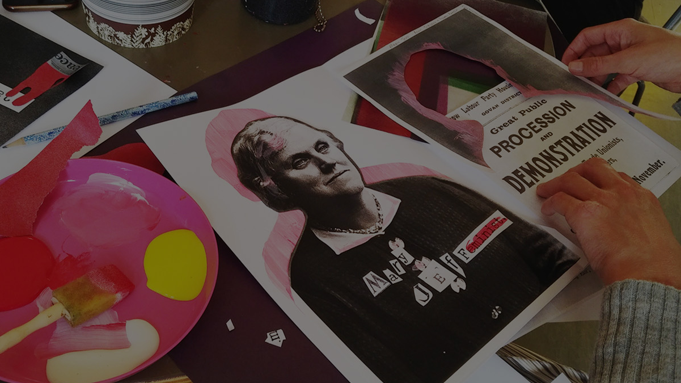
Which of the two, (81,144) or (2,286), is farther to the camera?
(81,144)

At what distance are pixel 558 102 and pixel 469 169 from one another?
7.1 inches

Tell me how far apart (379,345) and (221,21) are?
458mm

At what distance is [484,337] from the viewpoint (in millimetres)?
459

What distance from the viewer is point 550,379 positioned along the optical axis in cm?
68

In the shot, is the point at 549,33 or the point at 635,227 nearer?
the point at 635,227

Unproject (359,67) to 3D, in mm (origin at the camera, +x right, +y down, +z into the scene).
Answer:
(21, -144, 650)

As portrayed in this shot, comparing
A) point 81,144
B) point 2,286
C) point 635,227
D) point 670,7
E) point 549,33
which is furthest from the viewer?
point 670,7

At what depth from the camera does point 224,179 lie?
0.51 metres

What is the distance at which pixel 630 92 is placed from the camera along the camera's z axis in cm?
193

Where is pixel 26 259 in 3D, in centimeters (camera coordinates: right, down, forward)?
(-25, 5, 41)

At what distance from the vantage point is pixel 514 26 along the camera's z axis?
0.76 m

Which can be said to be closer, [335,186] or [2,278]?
[2,278]

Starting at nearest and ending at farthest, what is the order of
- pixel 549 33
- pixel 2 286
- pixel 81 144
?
1. pixel 2 286
2. pixel 81 144
3. pixel 549 33

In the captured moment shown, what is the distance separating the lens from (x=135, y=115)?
546mm

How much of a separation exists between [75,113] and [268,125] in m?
0.20

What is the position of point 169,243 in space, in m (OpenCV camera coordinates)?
(-0.14, 0.04, 0.45)

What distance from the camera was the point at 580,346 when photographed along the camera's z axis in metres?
1.37

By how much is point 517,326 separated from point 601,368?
115 millimetres

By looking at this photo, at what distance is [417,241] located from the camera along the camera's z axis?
0.50 metres

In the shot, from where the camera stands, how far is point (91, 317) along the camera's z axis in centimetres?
39

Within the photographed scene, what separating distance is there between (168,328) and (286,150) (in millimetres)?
215

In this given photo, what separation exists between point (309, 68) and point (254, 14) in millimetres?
121
